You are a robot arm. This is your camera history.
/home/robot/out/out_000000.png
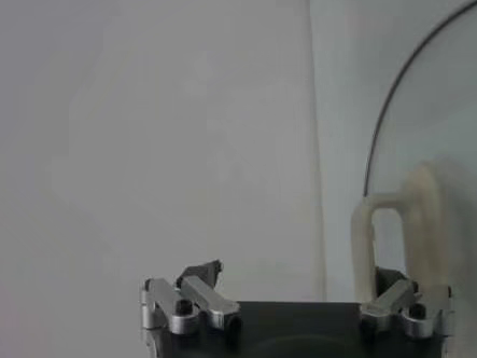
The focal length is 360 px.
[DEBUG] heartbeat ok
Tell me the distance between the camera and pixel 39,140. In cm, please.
50.7
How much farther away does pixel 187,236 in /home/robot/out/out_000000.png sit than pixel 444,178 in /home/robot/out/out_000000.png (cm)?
26.7
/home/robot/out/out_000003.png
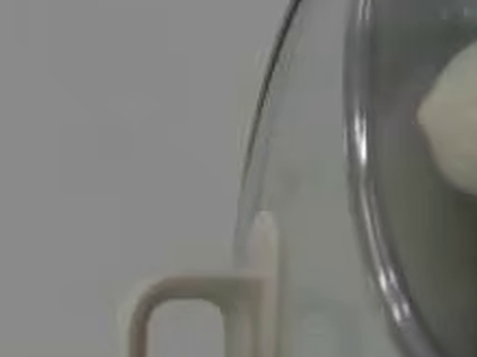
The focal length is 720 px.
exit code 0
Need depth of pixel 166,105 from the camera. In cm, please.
60.0
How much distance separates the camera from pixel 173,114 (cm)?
59.9
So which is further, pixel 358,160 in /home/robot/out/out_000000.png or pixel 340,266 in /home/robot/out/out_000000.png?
pixel 340,266 in /home/robot/out/out_000000.png
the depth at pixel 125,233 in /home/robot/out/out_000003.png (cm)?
57.3
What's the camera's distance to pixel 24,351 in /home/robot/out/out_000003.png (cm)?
53.8
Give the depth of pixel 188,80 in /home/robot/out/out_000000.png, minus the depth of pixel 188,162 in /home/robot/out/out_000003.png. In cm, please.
-8.2
